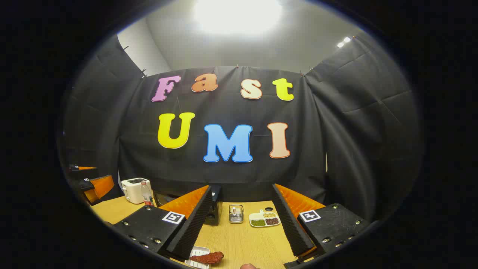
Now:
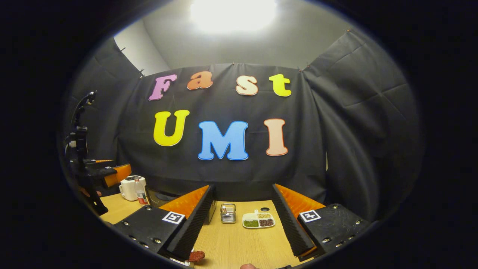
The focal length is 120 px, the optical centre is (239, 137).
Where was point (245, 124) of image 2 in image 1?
[250, 128]
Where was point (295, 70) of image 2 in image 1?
[297, 74]
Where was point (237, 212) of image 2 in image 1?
[244, 212]
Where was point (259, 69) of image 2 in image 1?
[263, 73]
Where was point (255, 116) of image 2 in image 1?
[260, 120]
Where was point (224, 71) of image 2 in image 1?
[229, 74]
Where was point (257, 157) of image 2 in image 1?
[261, 159]
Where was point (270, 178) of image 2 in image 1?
[273, 179]
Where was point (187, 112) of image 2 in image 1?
[192, 114]
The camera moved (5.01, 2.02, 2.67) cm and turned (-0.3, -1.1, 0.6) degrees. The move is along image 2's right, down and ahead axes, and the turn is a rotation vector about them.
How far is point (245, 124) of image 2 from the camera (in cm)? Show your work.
Same point in image 1: (250, 128)
Lens distortion: small
Without the rotation = (250, 128) rotated by (0.3, 1.1, -0.6) degrees = (252, 127)
Shift in x = 252 - 245 = 7 px, too small to triangulate
Estimated depth ≈ 81.4 cm
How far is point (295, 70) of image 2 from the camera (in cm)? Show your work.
Same point in image 1: (297, 74)
Lens distortion: too large to triangulate
Estimated depth ≈ 94.0 cm
